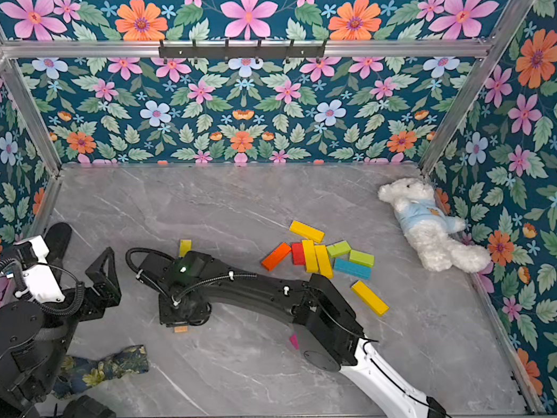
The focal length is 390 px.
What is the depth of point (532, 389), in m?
0.861
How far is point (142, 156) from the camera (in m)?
1.242
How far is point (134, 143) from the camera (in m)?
1.200
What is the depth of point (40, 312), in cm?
42.3
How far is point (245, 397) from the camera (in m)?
0.810
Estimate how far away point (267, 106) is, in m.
1.106
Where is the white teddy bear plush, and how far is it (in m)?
(423, 219), 0.985 m
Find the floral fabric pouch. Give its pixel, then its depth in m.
(75, 375), 0.798 m
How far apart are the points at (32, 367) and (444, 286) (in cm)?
93.3
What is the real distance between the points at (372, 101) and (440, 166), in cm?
33.1
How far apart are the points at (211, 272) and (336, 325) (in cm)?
21.3
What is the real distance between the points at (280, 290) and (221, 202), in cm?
57.1
